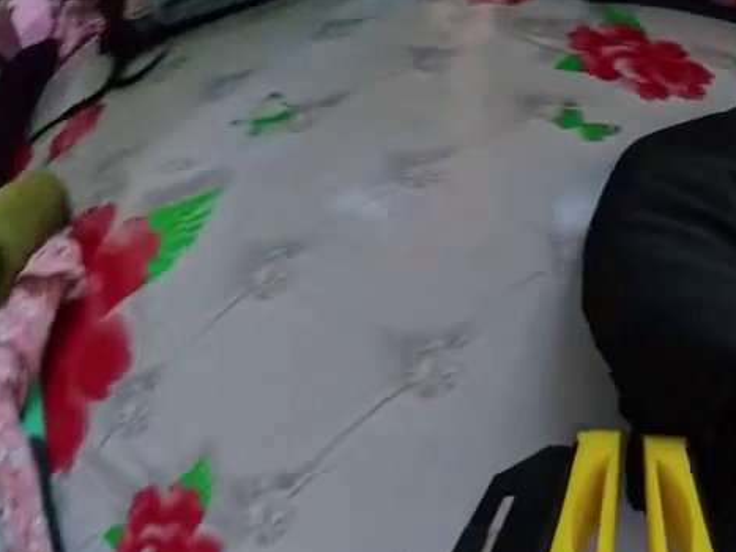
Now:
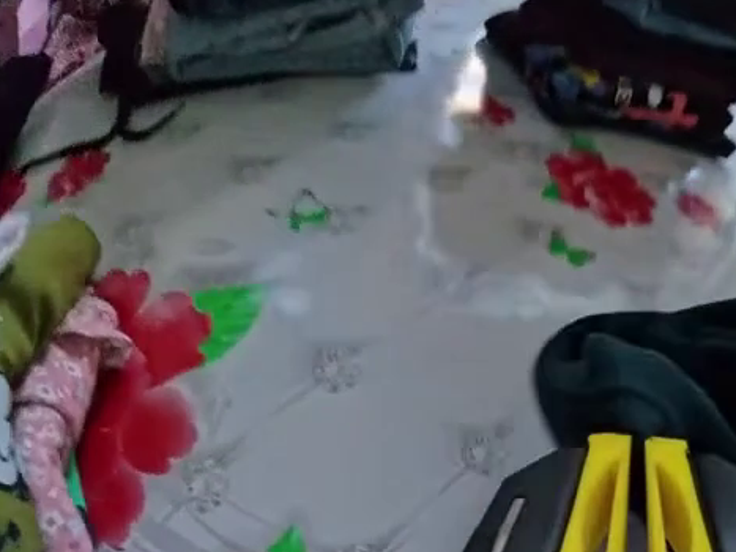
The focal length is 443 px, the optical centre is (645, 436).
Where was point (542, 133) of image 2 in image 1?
[569, 9]
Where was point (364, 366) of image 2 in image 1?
[300, 268]
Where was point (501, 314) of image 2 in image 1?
[478, 196]
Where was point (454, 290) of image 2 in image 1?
[421, 173]
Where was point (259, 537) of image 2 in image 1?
[175, 464]
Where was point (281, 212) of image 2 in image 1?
[245, 119]
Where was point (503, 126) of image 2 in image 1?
[518, 5]
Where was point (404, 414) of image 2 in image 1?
[335, 320]
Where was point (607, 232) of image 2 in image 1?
[642, 104]
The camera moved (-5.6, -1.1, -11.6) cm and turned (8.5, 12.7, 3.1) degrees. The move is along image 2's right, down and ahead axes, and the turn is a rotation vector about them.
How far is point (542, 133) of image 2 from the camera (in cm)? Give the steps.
Same point in image 1: (569, 9)
Lens distortion: too large to triangulate
Depth ≈ 50.9 cm
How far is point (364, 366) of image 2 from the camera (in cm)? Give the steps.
Same point in image 1: (300, 268)
Lens distortion: too large to triangulate
Depth ≈ 29.3 cm
